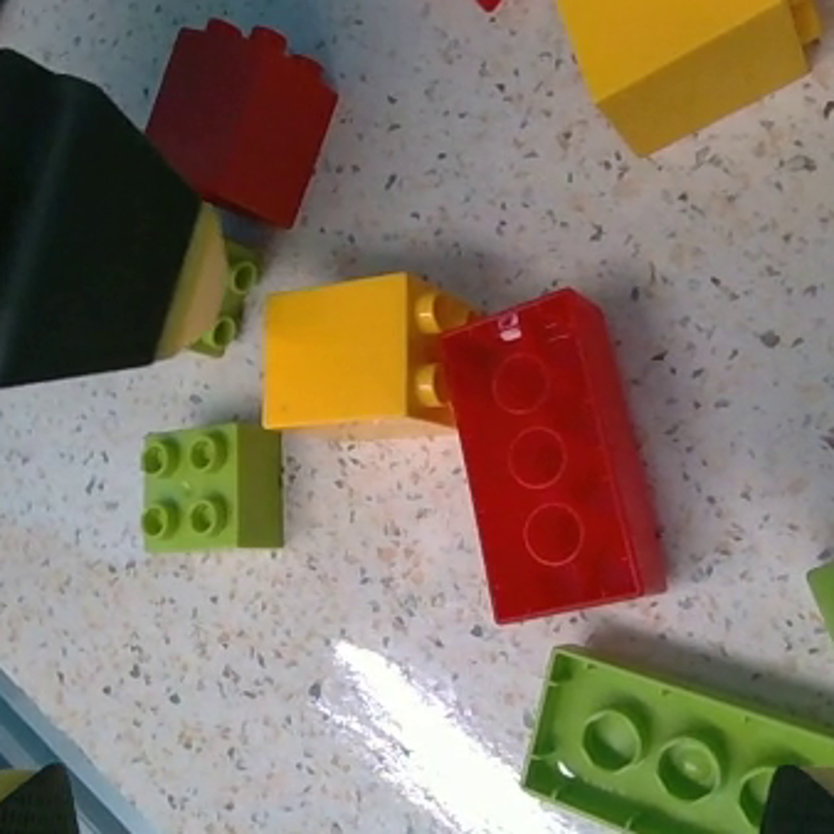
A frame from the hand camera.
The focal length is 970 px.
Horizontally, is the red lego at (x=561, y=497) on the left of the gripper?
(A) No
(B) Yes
(A) No
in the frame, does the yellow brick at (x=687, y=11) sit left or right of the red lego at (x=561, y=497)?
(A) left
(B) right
(B) right
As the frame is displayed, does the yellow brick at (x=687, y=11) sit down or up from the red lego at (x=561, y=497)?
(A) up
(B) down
(A) up
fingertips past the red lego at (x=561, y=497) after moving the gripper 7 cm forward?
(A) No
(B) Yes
(A) No
